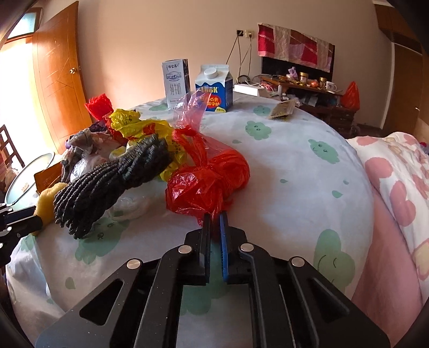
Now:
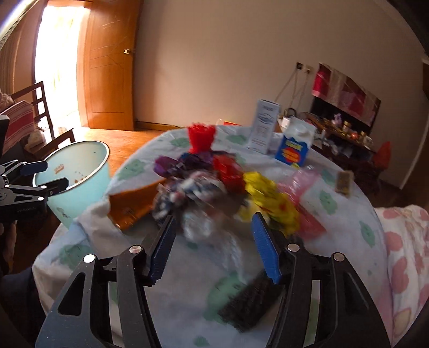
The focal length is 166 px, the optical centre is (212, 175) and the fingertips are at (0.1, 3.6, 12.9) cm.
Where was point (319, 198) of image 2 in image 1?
[245, 128]
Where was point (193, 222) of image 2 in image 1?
[75, 170]
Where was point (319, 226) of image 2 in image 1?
[231, 150]
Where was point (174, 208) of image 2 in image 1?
[68, 165]
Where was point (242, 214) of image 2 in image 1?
[117, 152]
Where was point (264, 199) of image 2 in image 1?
[123, 127]
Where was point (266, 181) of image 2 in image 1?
[125, 112]
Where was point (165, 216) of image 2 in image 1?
[65, 175]
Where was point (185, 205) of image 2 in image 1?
[76, 161]
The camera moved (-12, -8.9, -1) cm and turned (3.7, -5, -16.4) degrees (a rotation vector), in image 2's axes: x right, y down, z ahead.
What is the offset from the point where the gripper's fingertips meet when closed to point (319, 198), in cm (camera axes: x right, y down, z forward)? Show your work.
Match in image 1: (245, 128)
Lens distortion: too large to triangulate
Depth by eye ≈ 28.5 cm
Right of the camera ≈ 22.0 cm
Down from the camera ≈ 4.7 cm
Offset = (right, down, depth) - fingertips = (22.0, 4.7, 28.5) - (0.1, 3.6, 12.9) = (21.9, 1.1, 15.6) cm
Between the fingers? no
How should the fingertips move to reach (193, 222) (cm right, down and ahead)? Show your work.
Match in image 1: (75, 170)
Lens distortion: too large to triangulate
Depth by eye ≈ 17.1 cm
Right of the camera ≈ -2.0 cm
Down from the camera ≈ 5.0 cm
Offset = (right, down, depth) - fingertips = (-2.0, 5.0, 17.1) - (0.1, 3.6, 12.9) = (-2.1, 1.4, 4.2) cm
Between the fingers? no
